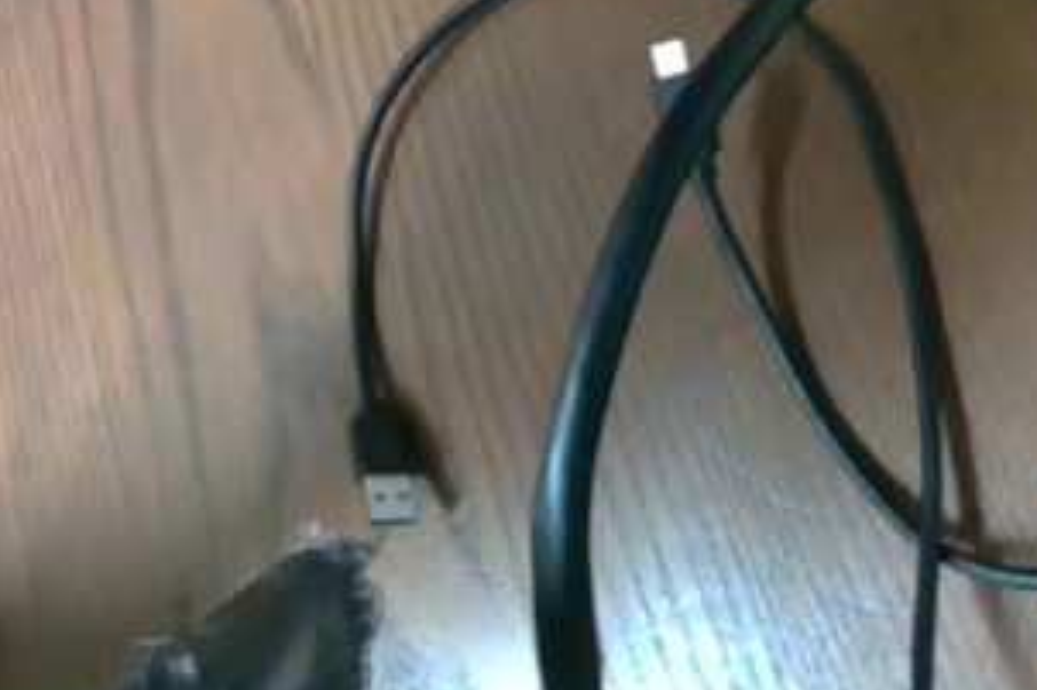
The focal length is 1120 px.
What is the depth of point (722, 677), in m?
0.250
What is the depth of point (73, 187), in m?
0.364
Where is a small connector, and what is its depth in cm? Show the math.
Pixel: (382, 451)
Endpoints: (374, 402), (398, 523)
Apparent size = sqrt((398 - 374)**2 + (523 - 402)**2) = 123 px
Physical size ~ 3.2 cm
Depth = focal length * physical size / apparent size = 1120 * 3.2 / 123 = 29.1 cm
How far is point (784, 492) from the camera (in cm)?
25.4
